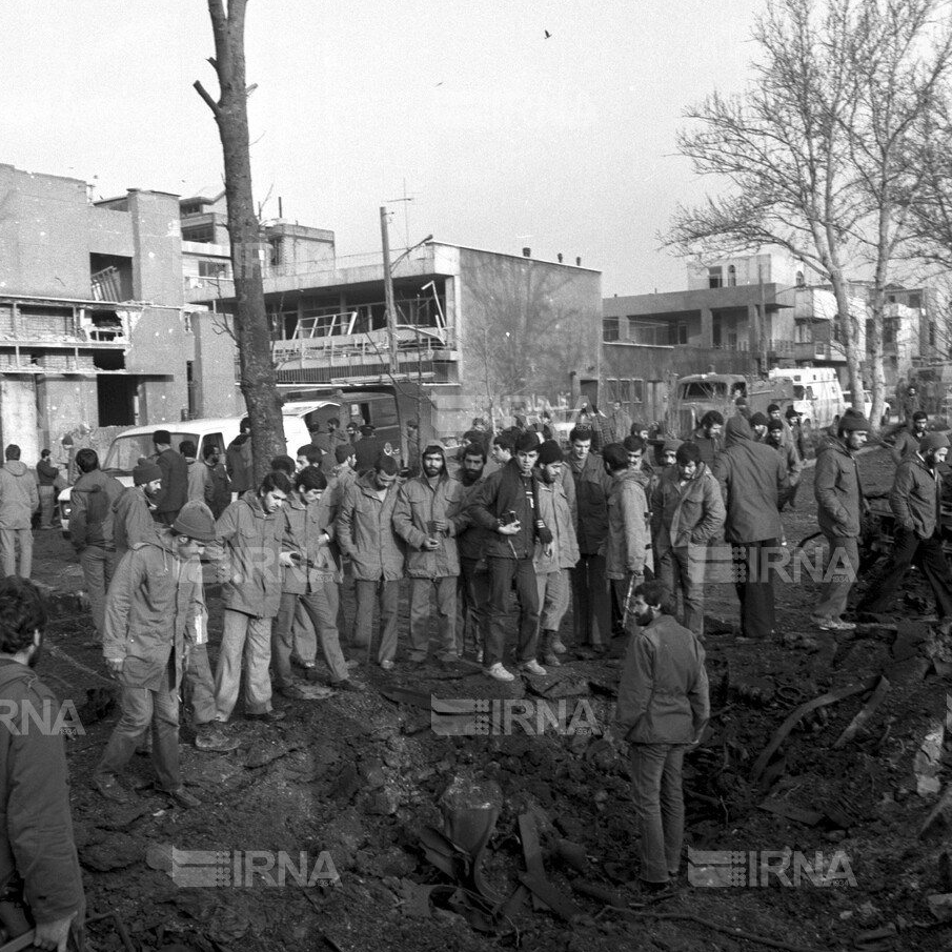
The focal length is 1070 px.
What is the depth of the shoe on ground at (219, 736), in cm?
780.9
